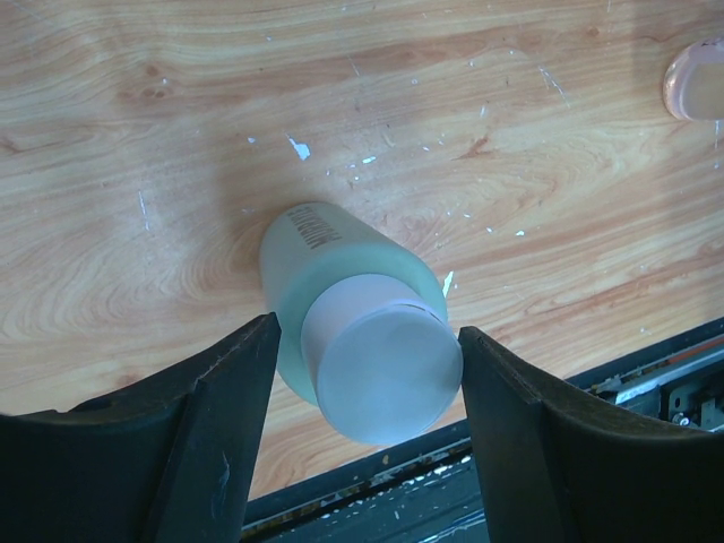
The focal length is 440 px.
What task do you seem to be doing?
You seem to be grasping a bottle by its capped end, to pick it up or put it down.
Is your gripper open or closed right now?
Partly open, around an object
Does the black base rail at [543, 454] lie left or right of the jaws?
right
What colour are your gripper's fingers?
Your gripper's fingers are black.
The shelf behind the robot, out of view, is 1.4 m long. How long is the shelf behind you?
1.4 m
